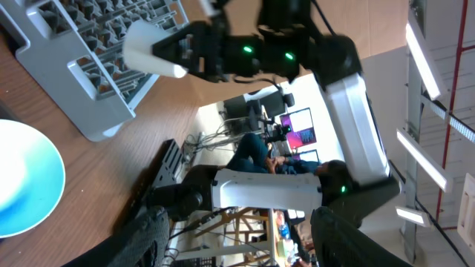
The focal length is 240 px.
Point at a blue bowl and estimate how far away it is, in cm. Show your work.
Position in the image: (32, 166)
Edge pixels: (32, 127), (32, 227)
Size in the image = 227 - 127 = 100 px
Actual size ≈ 11.1 cm
Distance from the camera = focal length * actual size / size in the image = 240 * 11.1 / 100 = 26.6 cm
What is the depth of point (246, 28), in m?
0.817
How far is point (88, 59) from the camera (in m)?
0.341
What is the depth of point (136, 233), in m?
0.072
